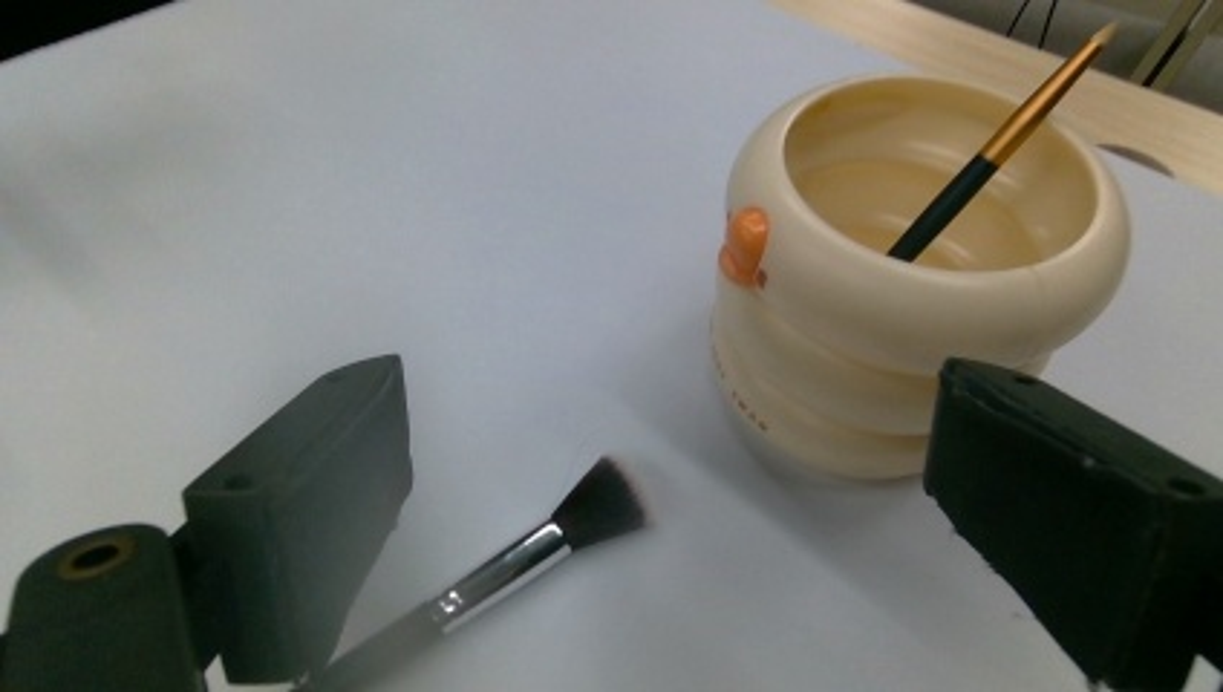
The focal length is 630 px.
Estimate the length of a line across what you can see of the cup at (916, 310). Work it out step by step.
True size ≈ 12.3 cm
Opposite edges: (896, 478), (944, 80)
Size in the image = √((944 − 896)² + (478 − 80)²) = 401 px
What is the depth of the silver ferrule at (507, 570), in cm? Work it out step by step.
True size ≈ 4.6 cm
Opposite edges: (433, 620), (560, 535)
Size in the image = √((560 − 433)² + (620 − 535)²) = 153 px
Distance = focal length × true size ÷ size in the image = 630 × 4.6 ÷ 153 = 18.9 cm
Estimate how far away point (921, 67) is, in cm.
37.8
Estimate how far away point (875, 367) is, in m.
0.163
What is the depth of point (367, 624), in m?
0.197
